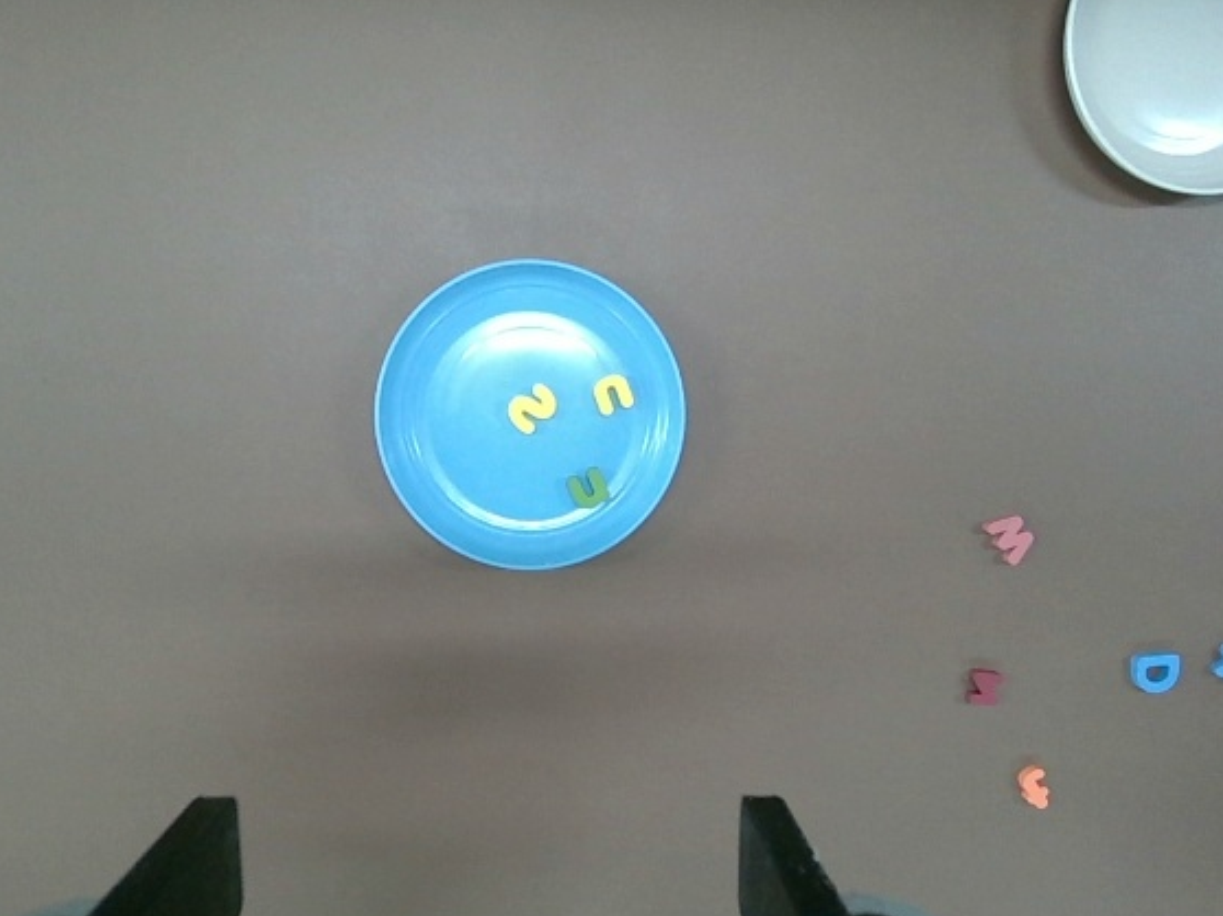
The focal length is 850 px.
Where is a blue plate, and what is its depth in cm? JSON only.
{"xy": [472, 342], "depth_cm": 55.0}
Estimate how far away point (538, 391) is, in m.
0.555
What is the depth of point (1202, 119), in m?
0.555
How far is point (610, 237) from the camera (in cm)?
55.2
